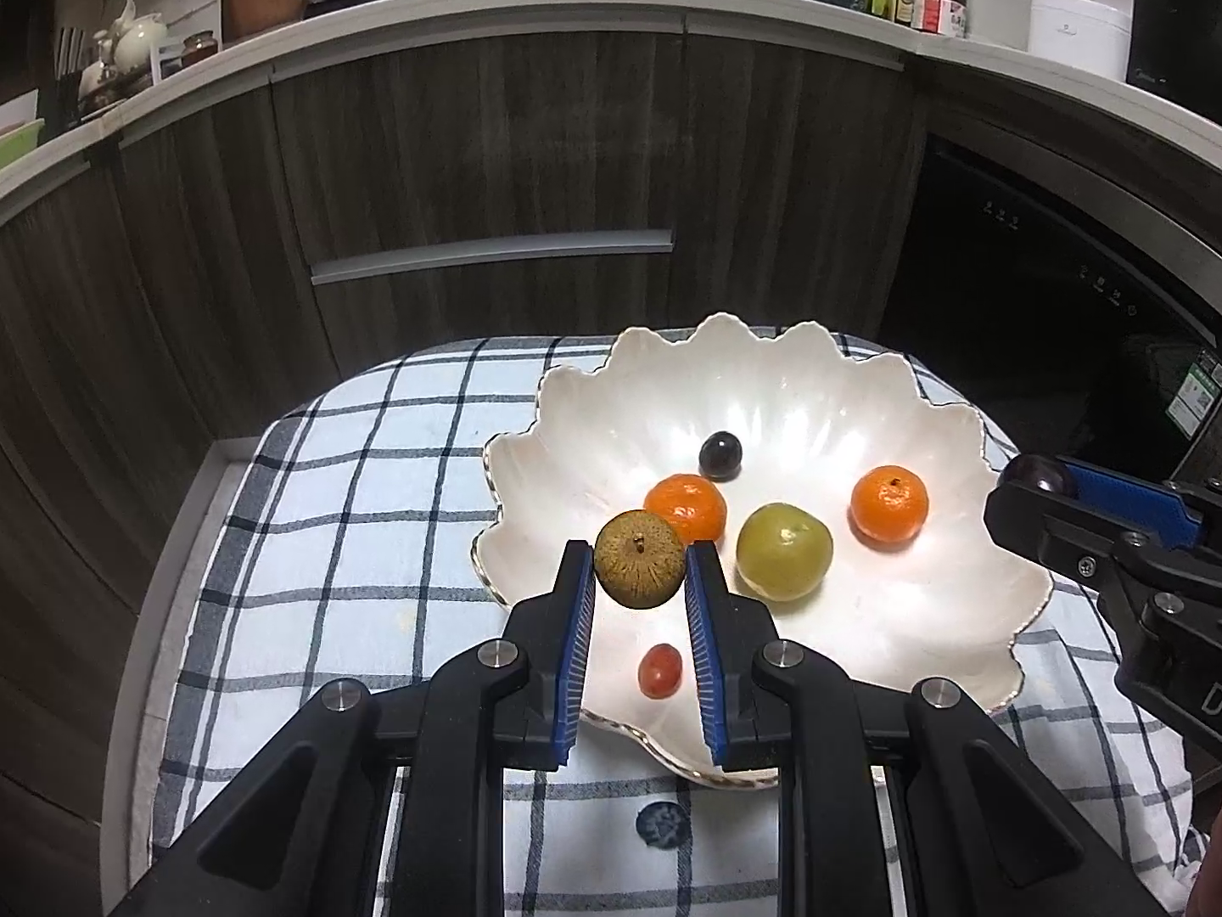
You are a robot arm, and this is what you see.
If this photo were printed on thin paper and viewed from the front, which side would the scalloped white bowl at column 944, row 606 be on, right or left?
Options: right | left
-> right
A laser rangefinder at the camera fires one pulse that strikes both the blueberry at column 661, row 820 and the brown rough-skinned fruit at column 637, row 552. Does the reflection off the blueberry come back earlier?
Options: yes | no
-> no
